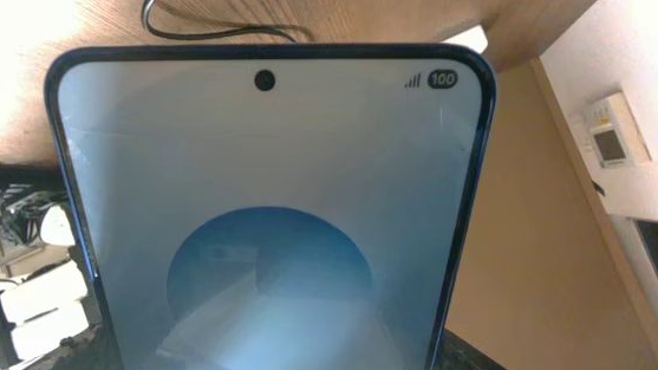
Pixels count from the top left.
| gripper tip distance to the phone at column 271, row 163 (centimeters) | 5 |
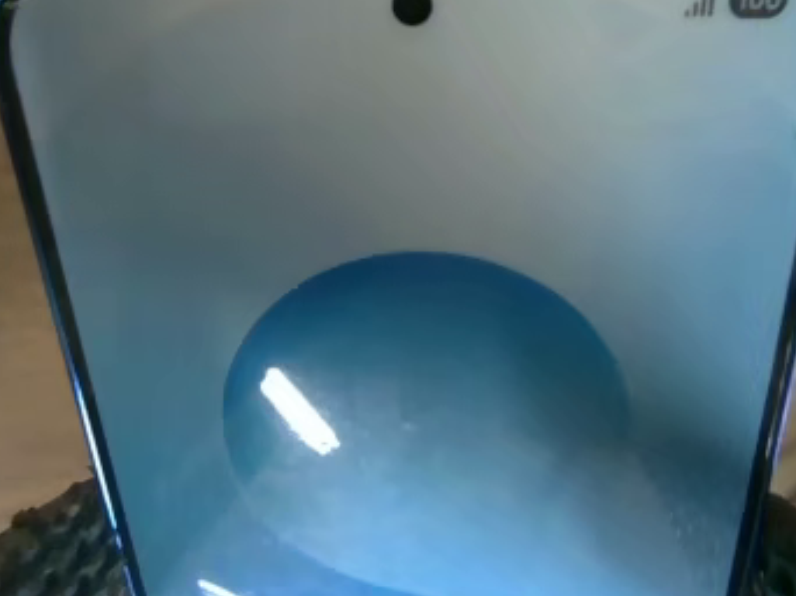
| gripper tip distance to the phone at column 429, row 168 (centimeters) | 5 |
